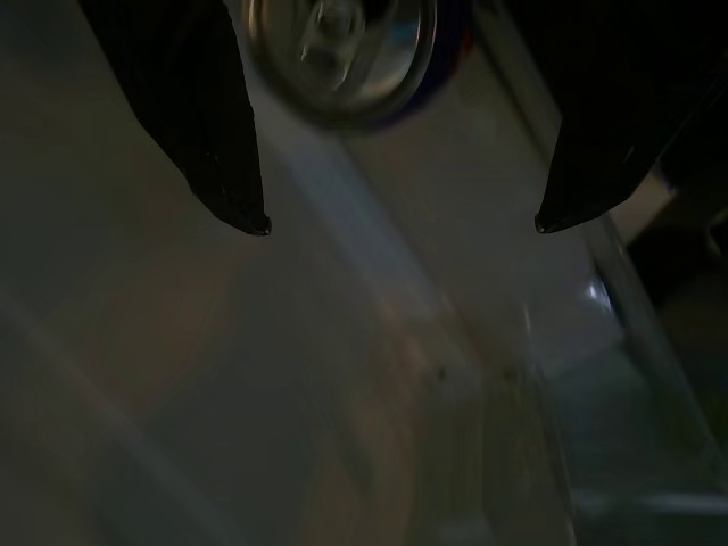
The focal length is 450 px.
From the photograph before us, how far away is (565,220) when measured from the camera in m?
0.098

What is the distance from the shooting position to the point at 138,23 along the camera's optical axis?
6.0 cm

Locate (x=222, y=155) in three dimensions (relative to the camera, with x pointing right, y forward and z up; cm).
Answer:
(-2.6, 8.1, 2.3)

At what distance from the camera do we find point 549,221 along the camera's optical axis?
0.326 ft

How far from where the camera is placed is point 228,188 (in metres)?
0.087

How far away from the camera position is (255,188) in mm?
99

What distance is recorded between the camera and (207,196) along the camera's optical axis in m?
0.088

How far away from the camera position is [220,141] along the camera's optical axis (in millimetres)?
79

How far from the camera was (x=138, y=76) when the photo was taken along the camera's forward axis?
2.55 inches

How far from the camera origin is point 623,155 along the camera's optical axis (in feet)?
0.256
